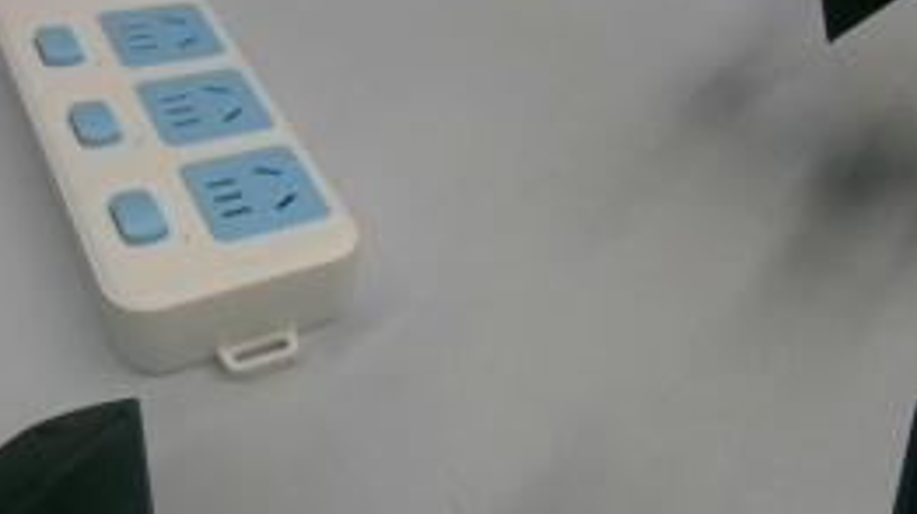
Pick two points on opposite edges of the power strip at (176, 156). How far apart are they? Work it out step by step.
Actual size ≈ 6.9 cm
Edges: (65, 199), (281, 117)
Apparent size = sqrt((281 - 65)^2 + (199 - 117)^2) = 231 px
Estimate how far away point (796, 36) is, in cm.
40.0
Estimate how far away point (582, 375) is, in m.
0.236
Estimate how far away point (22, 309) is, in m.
0.214
